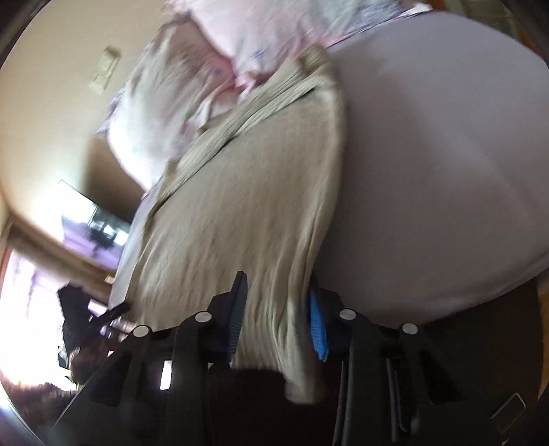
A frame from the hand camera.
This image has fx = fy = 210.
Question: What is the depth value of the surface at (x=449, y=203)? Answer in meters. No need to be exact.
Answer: 0.08 meters.

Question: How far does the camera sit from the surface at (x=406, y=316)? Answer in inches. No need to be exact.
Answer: 3 inches.

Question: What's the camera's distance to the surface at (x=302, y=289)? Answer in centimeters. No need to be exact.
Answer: 11 centimeters.

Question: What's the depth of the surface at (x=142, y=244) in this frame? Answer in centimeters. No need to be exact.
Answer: 41 centimeters.

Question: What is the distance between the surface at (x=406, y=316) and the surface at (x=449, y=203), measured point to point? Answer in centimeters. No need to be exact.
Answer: 6 centimeters.

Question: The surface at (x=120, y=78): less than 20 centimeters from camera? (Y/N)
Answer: N.

